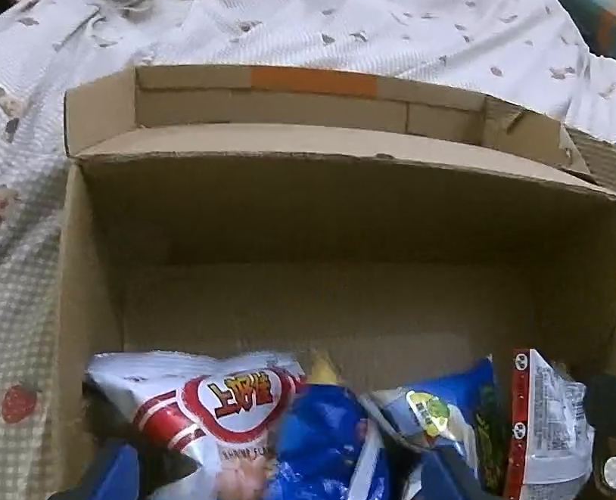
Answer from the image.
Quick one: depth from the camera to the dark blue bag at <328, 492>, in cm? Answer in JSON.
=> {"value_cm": 17.1}
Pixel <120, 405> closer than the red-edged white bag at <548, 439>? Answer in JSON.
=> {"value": true}
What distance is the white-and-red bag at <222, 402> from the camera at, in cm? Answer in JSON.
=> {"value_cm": 16.9}
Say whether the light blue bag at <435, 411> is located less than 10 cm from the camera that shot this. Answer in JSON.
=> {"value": false}
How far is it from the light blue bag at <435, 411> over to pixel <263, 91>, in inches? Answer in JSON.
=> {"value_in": 10.1}
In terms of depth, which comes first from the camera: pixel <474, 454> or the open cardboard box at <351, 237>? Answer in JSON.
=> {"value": "pixel <474, 454>"}
